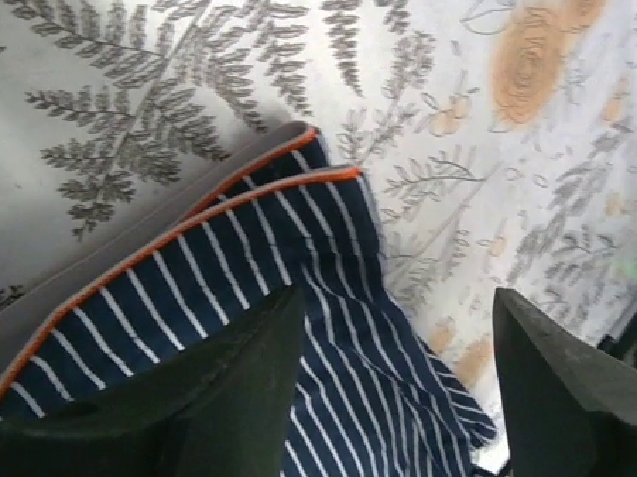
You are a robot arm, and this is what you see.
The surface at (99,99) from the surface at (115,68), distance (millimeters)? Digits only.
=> 7
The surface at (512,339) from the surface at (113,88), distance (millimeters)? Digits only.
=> 98
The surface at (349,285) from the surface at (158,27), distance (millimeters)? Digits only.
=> 91
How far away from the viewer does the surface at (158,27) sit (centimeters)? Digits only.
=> 13.5
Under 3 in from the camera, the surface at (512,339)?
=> nope
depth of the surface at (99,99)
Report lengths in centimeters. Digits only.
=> 13.5
